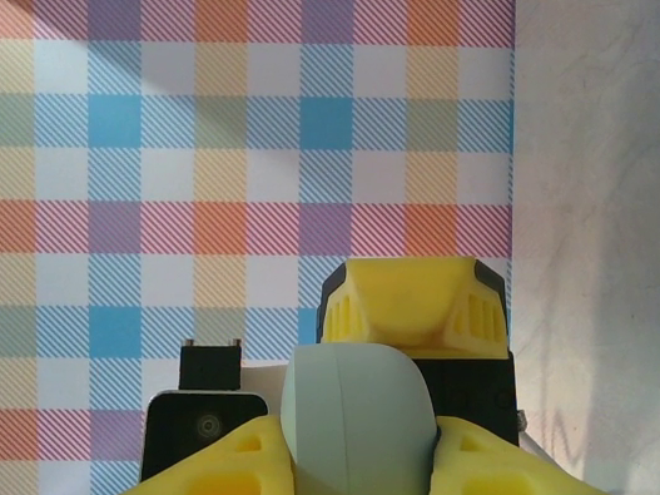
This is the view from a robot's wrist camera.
Say the depth of point (323, 425). (in m)

about 0.076 m

How far into the scene is point (456, 53), counting from the camera (m)?

about 0.821 m

Point (84, 379) vs point (619, 138): is the first one nearer the camera?

nope

Is point (618, 36) further away from the camera than point (378, 44)?

nope

What's the depth to point (380, 293) (m)?

about 0.116 m

Tell me how far it is between point (380, 293) and point (378, 44). (in m)

about 0.792 m

What is the direct line distance between point (619, 138) and point (84, 379) (m)?

about 0.849 m

